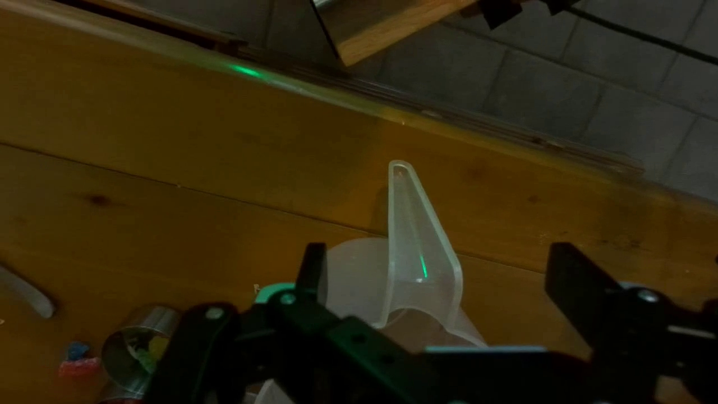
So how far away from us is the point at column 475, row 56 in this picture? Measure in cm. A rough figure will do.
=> 111
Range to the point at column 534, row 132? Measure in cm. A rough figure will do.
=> 119
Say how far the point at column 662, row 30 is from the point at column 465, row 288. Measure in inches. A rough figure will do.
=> 49
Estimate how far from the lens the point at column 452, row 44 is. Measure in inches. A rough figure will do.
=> 43
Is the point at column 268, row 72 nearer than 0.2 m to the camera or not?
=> No
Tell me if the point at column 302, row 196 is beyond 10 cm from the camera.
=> Yes
